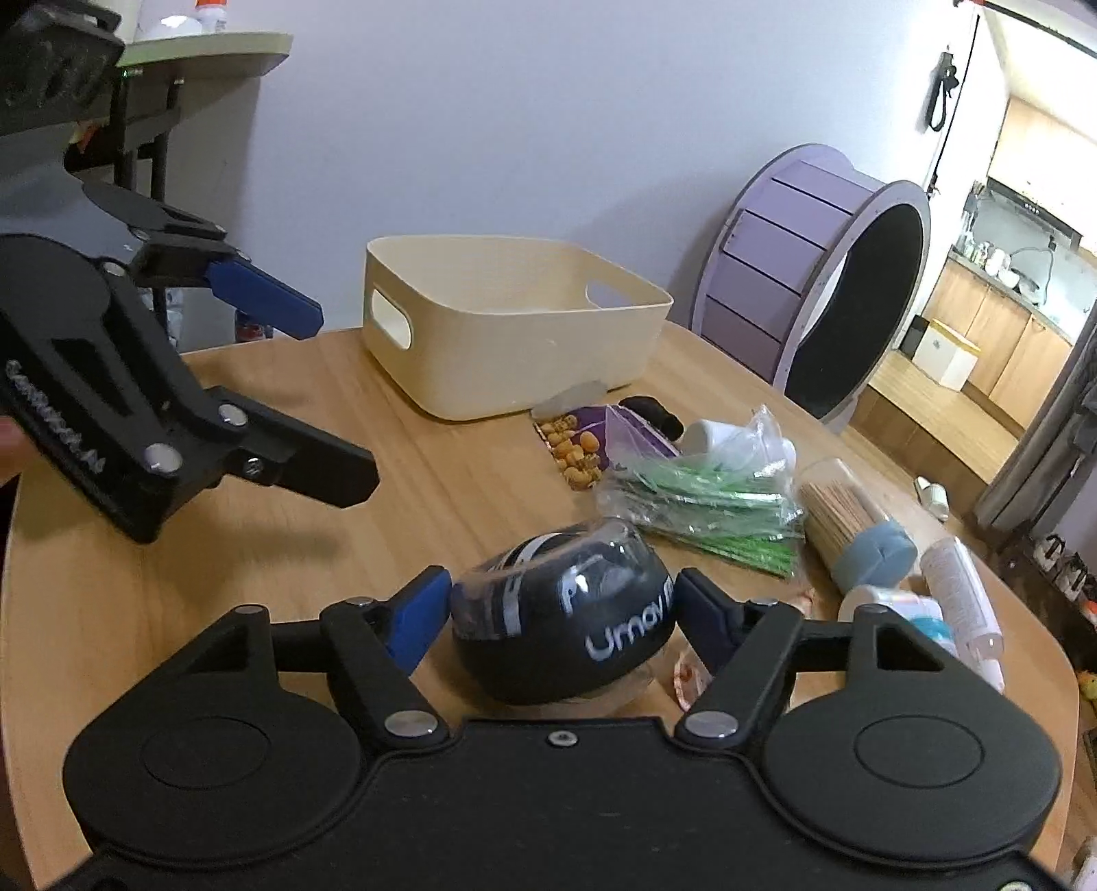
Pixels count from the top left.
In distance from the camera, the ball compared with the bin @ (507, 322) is closer.
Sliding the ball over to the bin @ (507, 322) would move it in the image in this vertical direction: up.
